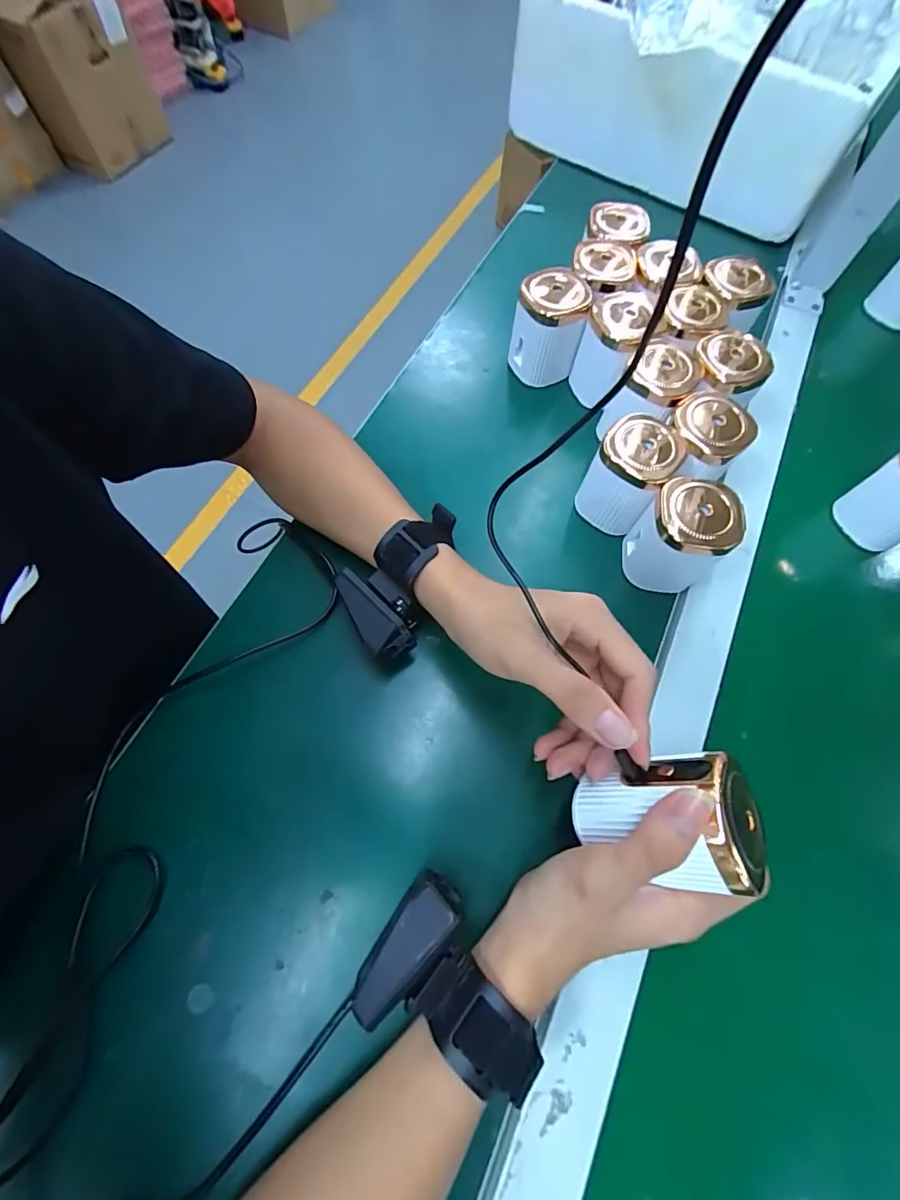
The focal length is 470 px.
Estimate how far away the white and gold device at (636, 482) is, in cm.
35.9
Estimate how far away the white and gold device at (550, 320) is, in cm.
41.5
